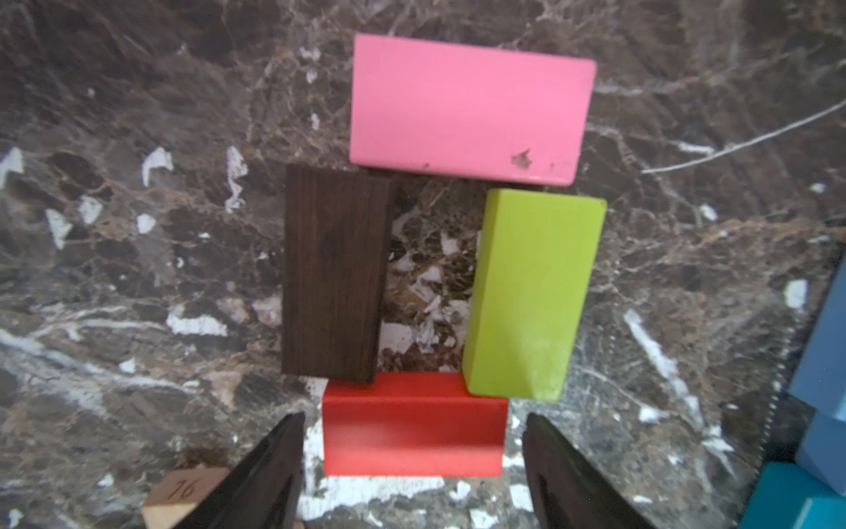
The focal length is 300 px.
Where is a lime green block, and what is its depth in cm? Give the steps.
Pixel: (542, 230)
Edge pixels: (516, 397), (548, 193)
Size in the image = √((548 − 516)² + (397 − 193)²) = 206 px
True size ≈ 6.0 cm
Distance = focal length × true size / size in the image = 300 × 6.0 / 206 = 8.7 cm
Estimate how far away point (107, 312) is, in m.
0.104
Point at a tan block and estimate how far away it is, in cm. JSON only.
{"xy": [183, 489], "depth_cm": 11.0}
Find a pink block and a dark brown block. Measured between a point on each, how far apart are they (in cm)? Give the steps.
Pink block: at (459, 111), depth ≈ 7.5 cm
Dark brown block: at (339, 206), depth ≈ 8.0 cm
Difference across the image ≈ 3.9 cm
Depth difference = 8.0 − 7.5 = 0.5 cm
Straight-line distance = √(difference across the image² + depth difference²) = √(3.9² + 0.5²) = 3.9 cm
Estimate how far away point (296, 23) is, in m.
0.084
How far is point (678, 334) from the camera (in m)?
0.106
